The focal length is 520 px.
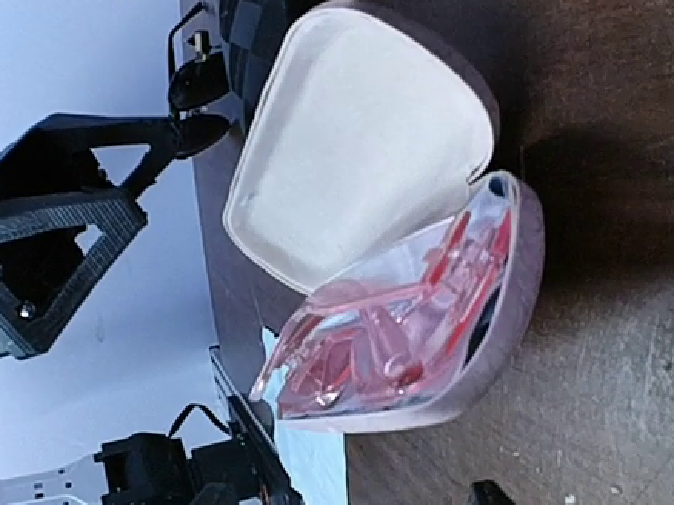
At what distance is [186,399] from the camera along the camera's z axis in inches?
26.64

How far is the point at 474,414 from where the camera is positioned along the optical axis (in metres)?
0.164

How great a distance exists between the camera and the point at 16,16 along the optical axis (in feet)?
1.634

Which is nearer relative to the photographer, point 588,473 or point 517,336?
point 517,336

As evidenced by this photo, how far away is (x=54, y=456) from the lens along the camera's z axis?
61.2 centimetres

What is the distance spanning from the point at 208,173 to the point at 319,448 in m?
0.292

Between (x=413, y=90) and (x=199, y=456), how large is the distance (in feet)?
1.438

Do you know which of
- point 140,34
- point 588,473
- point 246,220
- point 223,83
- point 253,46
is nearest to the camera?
point 588,473

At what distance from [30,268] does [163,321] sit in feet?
1.555

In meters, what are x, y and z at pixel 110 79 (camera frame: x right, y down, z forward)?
(-0.271, -0.203, 0.557)

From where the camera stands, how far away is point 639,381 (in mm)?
101

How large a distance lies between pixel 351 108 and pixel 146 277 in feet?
1.768

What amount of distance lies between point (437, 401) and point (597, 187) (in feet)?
0.190

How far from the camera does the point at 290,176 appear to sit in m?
0.186

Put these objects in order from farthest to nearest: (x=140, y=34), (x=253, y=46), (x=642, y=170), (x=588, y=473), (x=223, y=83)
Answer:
(x=140, y=34) → (x=223, y=83) → (x=253, y=46) → (x=588, y=473) → (x=642, y=170)

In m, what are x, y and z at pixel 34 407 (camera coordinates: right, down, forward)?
(-0.398, 0.208, 0.591)

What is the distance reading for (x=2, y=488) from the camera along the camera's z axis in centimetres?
37.4

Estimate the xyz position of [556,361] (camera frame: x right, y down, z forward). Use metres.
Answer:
(0.057, 0.029, 0.126)

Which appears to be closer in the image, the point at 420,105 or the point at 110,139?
the point at 420,105

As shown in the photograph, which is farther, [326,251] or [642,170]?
[326,251]

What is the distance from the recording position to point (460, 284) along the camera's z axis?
10.7 centimetres

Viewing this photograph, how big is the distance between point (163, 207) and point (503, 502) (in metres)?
0.584

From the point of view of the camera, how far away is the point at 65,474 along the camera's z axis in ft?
1.316
